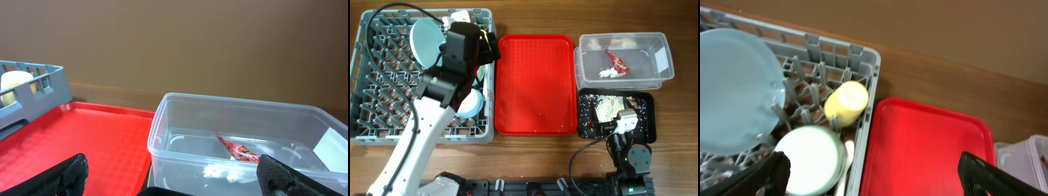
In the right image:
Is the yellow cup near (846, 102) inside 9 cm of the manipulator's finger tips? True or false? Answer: False.
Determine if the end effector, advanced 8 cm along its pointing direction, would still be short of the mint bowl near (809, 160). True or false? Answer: True.
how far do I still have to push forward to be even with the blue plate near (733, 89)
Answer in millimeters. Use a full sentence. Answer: To be level with the blue plate near (733, 89), the gripper must still advance 181 mm.
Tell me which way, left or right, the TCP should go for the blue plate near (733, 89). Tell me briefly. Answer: The blue plate near (733, 89) lies to the gripper's left.
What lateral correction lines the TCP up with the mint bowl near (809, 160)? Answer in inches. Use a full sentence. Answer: Compared with the fingertips, the mint bowl near (809, 160) sits off to the side by 3.9 in to the left.
